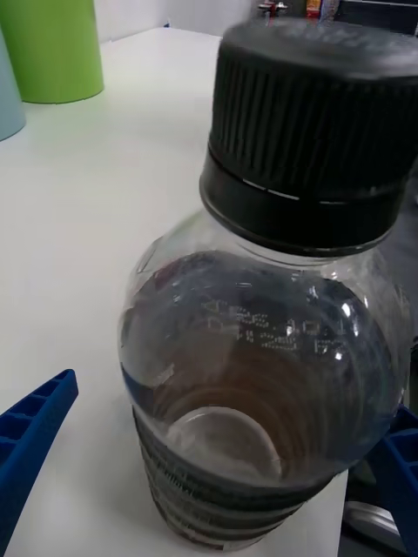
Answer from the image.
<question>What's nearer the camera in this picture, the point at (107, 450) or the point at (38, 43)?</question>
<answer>The point at (107, 450).</answer>
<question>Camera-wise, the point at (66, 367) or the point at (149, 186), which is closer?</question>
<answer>The point at (66, 367).</answer>
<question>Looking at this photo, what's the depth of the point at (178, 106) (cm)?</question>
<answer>50.3 cm.</answer>
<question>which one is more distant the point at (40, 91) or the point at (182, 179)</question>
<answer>The point at (40, 91).</answer>
